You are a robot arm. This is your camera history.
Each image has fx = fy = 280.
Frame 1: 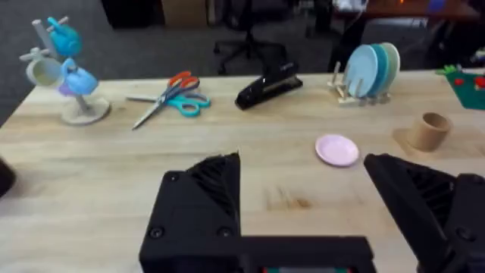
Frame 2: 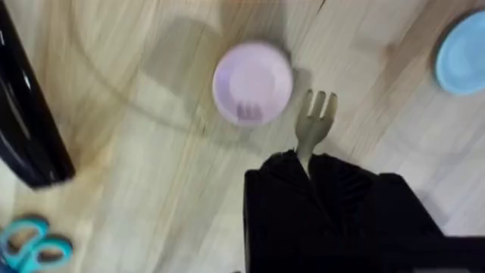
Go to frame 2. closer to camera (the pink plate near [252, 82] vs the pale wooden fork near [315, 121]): The pale wooden fork.
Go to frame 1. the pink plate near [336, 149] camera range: 53.7 centimetres.
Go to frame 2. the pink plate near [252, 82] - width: 7.9 centimetres.
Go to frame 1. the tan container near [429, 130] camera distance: 50.7 centimetres.
